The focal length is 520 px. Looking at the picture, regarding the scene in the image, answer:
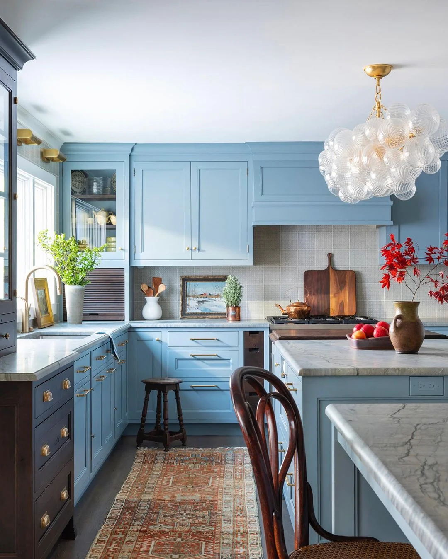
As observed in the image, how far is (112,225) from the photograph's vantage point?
14.7 feet

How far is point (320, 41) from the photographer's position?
8.55 ft

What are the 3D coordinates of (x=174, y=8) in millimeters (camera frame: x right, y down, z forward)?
(-216, -1191, 2289)

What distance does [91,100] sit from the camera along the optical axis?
11.3ft

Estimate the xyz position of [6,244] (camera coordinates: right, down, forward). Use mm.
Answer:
(-1036, -166, 2484)

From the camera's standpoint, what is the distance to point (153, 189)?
4.48 metres

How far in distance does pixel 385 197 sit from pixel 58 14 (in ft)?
10.1

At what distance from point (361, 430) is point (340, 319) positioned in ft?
10.7

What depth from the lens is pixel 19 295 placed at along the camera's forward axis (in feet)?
12.3

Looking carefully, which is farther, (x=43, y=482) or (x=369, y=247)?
(x=369, y=247)

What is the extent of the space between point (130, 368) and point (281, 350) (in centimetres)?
200

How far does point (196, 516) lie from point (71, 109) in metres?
2.73

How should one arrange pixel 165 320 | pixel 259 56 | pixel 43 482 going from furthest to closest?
pixel 165 320 → pixel 259 56 → pixel 43 482

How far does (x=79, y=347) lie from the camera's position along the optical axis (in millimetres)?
2641

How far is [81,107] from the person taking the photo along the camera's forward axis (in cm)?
358

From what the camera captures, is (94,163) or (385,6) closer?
(385,6)

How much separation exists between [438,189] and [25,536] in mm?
4059

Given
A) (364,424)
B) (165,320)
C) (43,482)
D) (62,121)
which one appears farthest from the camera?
(165,320)

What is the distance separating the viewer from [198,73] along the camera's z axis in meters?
3.01

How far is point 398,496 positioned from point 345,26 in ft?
7.35

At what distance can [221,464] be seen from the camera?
11.5 ft

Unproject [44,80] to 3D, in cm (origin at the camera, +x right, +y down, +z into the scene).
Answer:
(-107, -118, 310)

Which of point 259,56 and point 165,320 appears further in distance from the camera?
point 165,320
